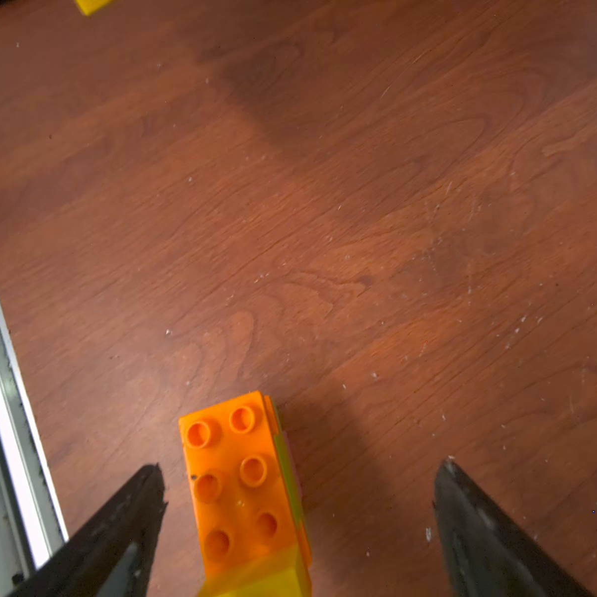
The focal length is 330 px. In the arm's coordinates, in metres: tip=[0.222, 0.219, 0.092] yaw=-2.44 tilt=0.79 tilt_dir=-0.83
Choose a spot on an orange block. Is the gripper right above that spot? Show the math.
Orange block: at (238, 486)
Going straight down, the gripper lands at: (307, 452)
Gap right in the picture ≈ -0.022 m
Gap up in the picture ≈ -0.004 m
Picture right, in the arm's axes = (cos(yaw), sin(yaw)) = (cos(-2.44), sin(-2.44)) = (-0.764, -0.645)
Picture up, in the arm's axes = (-sin(yaw), cos(yaw)) = (0.645, -0.764)
Move = gap right × picture right + gap up × picture up = -0.022 × (-0.764, -0.645) + (-0.004) × (0.645, -0.764) = (0.014, 0.017) m
Target = tip + move = (0.222, 0.219) + (0.014, 0.017) = (0.236, 0.236) m
Length of the move = √(0.014² + 0.017²) = 0.022 m
Lined up (within 0.02 m)? 0.022 ≥ 0.02, so no
